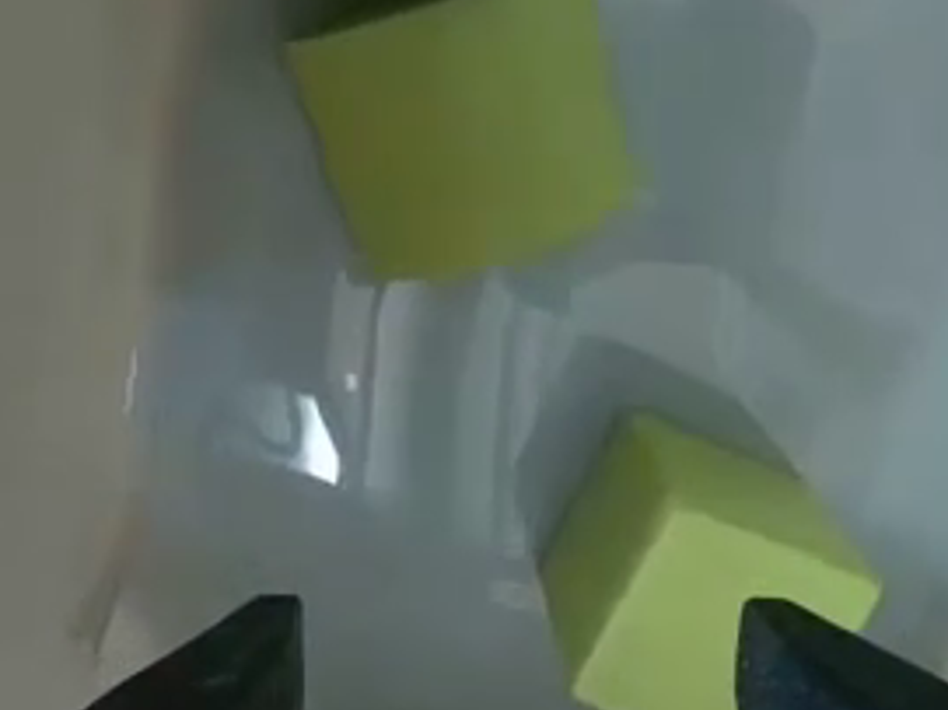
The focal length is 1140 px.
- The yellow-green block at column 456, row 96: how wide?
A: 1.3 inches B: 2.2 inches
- A: 1.3 inches
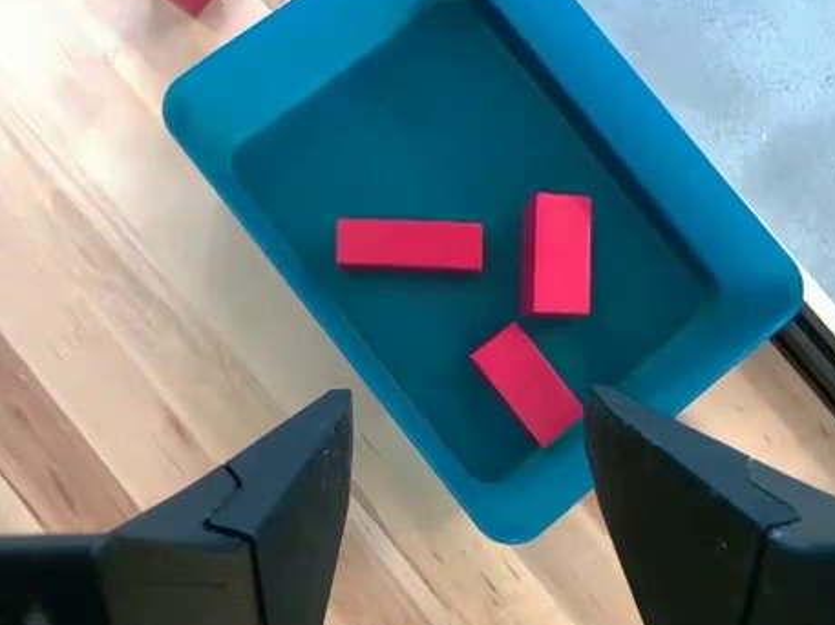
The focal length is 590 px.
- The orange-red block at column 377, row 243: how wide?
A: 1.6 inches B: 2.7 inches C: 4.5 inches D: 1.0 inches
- D: 1.0 inches
